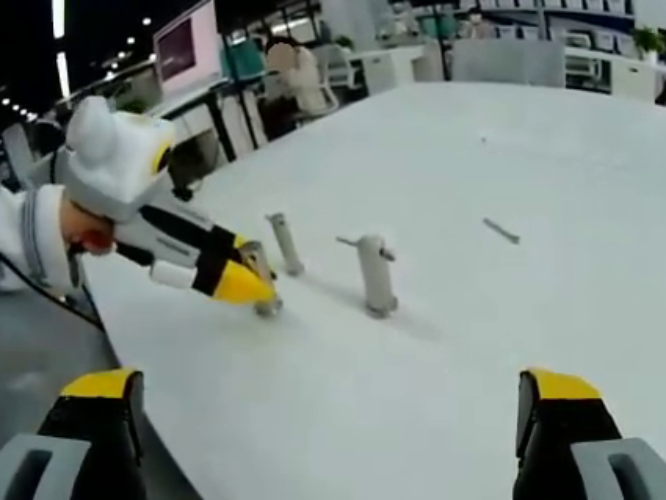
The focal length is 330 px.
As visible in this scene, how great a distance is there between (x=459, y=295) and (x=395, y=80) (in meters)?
3.372

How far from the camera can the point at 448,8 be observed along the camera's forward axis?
3.792 meters

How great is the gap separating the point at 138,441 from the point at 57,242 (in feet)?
0.637

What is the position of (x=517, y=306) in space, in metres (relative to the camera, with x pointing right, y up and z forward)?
(0.142, -0.045, 0.225)

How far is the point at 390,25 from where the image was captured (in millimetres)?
4131

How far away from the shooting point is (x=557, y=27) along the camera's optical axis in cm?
304.4

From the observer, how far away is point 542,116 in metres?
0.562

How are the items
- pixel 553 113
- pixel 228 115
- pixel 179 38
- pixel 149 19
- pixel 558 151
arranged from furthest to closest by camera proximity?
1. pixel 149 19
2. pixel 228 115
3. pixel 179 38
4. pixel 553 113
5. pixel 558 151

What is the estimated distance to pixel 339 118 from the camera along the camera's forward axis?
81.3 cm

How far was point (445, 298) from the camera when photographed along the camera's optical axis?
0.833 feet

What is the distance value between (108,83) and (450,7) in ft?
18.165

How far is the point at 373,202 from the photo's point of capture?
15.99 inches

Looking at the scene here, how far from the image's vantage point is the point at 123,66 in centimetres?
400.0

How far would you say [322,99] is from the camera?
2403 mm

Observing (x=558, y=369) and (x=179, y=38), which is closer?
(x=558, y=369)

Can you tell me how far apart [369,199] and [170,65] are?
833mm

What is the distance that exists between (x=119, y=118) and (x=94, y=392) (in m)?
0.181

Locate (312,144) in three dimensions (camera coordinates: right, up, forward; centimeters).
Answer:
(-4.2, 21.8, 66.7)

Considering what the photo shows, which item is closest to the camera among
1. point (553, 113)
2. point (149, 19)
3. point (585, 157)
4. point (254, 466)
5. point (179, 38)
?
point (254, 466)

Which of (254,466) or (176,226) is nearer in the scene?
(254,466)

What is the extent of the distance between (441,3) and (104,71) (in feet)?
16.488

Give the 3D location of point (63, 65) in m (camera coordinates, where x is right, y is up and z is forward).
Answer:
(-4.232, 2.834, 3.294)

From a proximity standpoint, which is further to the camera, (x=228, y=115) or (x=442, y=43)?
(x=442, y=43)
